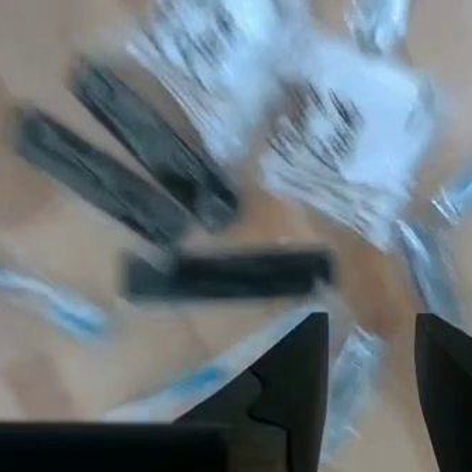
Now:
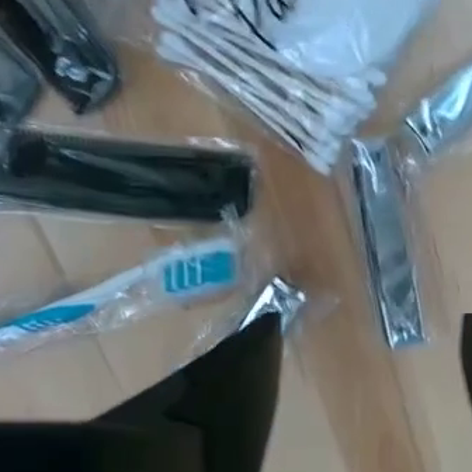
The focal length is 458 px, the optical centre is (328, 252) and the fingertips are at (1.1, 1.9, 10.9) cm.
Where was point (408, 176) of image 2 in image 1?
[442, 242]
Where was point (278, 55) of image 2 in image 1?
[341, 176]
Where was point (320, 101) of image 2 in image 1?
[373, 199]
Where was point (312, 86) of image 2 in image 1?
[366, 190]
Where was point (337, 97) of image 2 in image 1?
[384, 195]
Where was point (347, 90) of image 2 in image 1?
[390, 189]
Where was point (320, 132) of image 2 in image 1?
[375, 220]
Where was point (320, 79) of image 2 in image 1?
[371, 186]
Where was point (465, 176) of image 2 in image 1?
out of view
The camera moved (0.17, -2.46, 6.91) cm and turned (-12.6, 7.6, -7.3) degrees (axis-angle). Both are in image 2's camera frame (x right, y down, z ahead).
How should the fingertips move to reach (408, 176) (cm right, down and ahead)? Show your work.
In image 1: (442, 242)
Lens distortion: small
With the camera's turn undone = (442, 242) rotated by (12.6, -7.6, 7.3) degrees = (388, 152)
Parallax in y = 152 - 176 = -24 px
Pixels from centre = 152 - 252 = -100 px
Depth = (focal length * move down - pixels from centre * move ahead) / parallax = (458 * (-2.46) - (-100) * 6.91) / (-24) = (-1126.68 - (-691)) / (-24) = -435.68 / (-24) = 18.2 cm
Right of the camera = (x - centre x) * depth / focal length = (408 - 328) * 18.2 / 458 = 3.2 cm
Down from the camera = (y - centre y) * depth / focal length = (176 - 252) * 18.2 / 458 = -3.0 cm
Offset = (right, down, depth) - fingertips = (3.2, -3.0, 18.2) - (1.1, 1.9, 10.9) = (2.1, -4.9, 7.3) cm
Between the fingers? no
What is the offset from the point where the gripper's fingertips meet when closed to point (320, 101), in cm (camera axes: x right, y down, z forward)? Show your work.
In image 1: (373, 199)
Lens distortion: small
With the camera's turn undone = (373, 199) rotated by (12.6, -7.6, 7.3) degrees = (326, 96)
Parallax in x = 326 - 320 = 6 px, too small to triangulate
Depth ≈ 15.7 cm
Right of the camera = (x - centre x) * depth / focal length = (320 - 328) * 15.7 / 458 = -0.3 cm
Down from the camera = (y - centre y) * depth / focal length = (101 - 252) * 15.7 / 458 = -5.2 cm
Offset = (right, down, depth) - fingertips = (-0.3, -5.2, 15.7) - (1.1, 1.9, 10.9) = (-1.4, -7.1, 4.8) cm
Between the fingers? no
